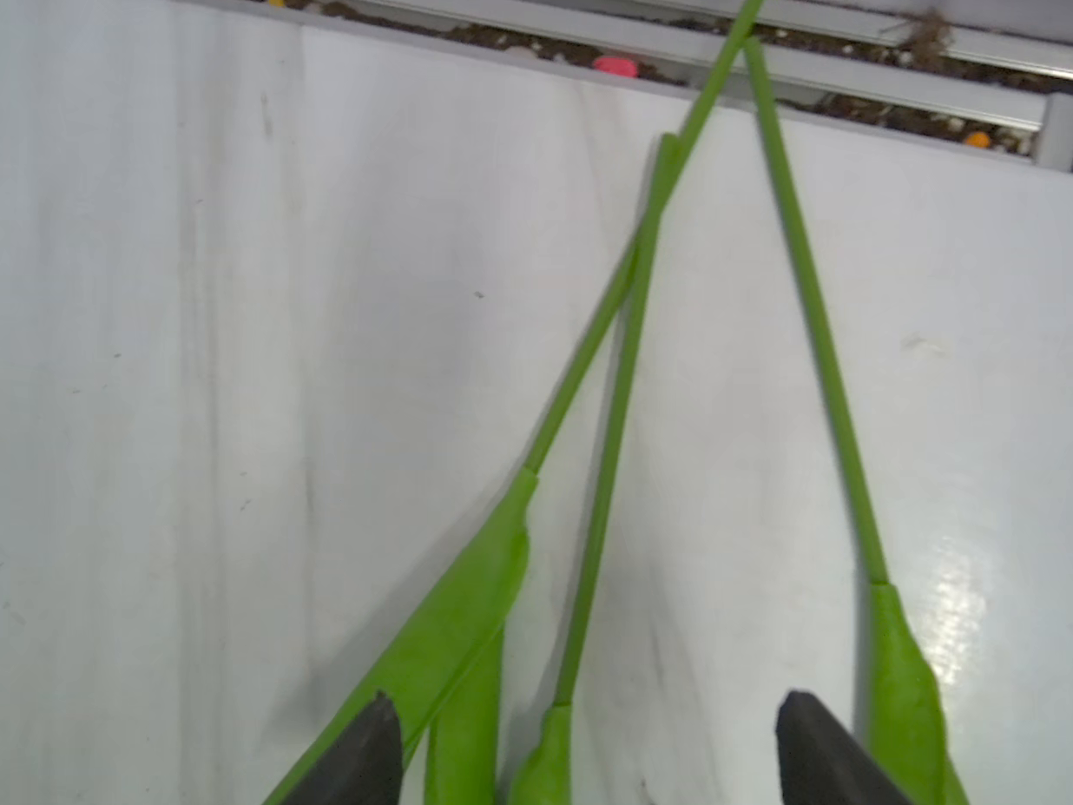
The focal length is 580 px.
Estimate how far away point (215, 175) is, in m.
0.200
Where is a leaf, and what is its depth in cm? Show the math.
Pixel: (464, 735)
Edge pixels: (426, 778), (495, 781)
Span in the image = √((495 − 426)² + (781 − 778)²) = 69 px
Real span ≈ 1.7 cm
Distance from the camera = focal length × real span ÷ span in the image = 580 × 1.7 ÷ 69 = 14.3 cm
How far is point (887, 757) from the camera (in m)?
0.132
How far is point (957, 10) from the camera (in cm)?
20.2
